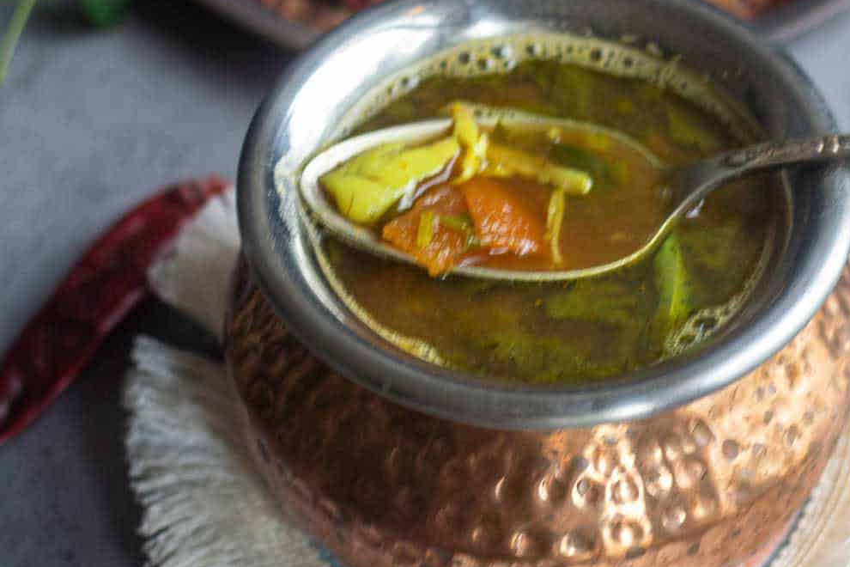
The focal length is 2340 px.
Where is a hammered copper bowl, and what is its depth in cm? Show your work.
Location: (529, 448)
Endpoints: (251, 137), (784, 535)
Size in pixels = √((784 − 251)² + (535 − 137)²) = 665 px
True size ≈ 11.0 cm
Depth = focal length × true size ÷ size in pixels = 2340 × 11.0 ÷ 665 = 38.7 cm
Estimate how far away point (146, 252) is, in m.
0.462
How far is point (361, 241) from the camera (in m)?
0.395
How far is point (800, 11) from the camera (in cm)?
51.1
